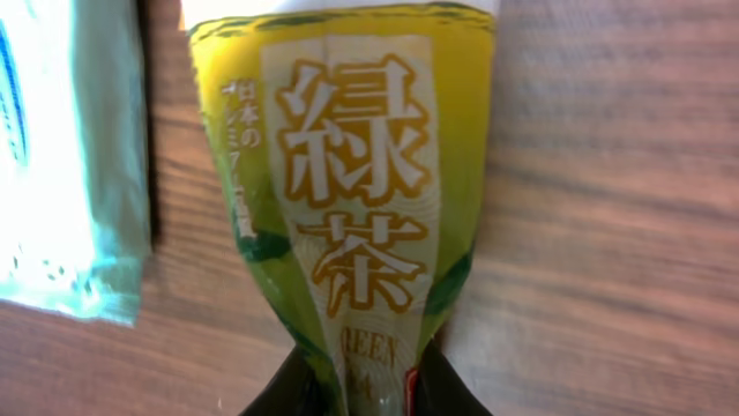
[request] How much lateral travel brings the tool tip in line with the packet located at 344,81? Use centimeters.
[reply] Left: 0.3cm.
[request] How far vertically does the packet located at 344,81 sit from the gripper's forward line, in the gripper's own frame? Use centimeters.
[reply] Up: 6.4cm.
